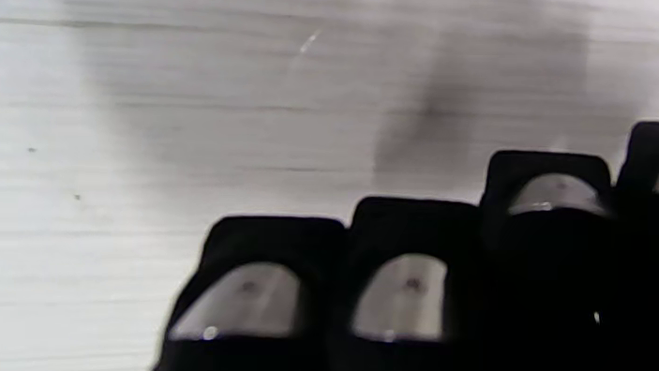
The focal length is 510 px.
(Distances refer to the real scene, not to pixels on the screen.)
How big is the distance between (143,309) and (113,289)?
1.1 cm

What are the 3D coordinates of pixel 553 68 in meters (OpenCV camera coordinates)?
(0.057, -0.030, 0.121)

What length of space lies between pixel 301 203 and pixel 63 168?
0.178 ft

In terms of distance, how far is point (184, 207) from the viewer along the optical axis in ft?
0.45

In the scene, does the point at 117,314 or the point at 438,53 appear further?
the point at 117,314

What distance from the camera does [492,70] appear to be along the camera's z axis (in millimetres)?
120

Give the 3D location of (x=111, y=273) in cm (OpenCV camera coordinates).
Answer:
(-5.6, 2.2, 14.9)

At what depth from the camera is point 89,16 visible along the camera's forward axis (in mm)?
104

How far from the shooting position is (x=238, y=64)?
113 millimetres

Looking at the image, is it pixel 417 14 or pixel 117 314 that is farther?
pixel 117 314

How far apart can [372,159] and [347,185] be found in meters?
0.01

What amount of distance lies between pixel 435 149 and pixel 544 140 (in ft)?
0.11

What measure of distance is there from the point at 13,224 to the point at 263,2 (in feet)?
0.27

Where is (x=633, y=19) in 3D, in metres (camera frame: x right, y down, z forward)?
(0.075, -0.041, 0.113)

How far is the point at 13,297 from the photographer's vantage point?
15.0 cm

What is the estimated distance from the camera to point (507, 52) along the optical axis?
0.383ft

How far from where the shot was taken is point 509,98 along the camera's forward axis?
12.6 centimetres

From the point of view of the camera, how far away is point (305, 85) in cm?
11.7

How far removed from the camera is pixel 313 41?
0.363 feet
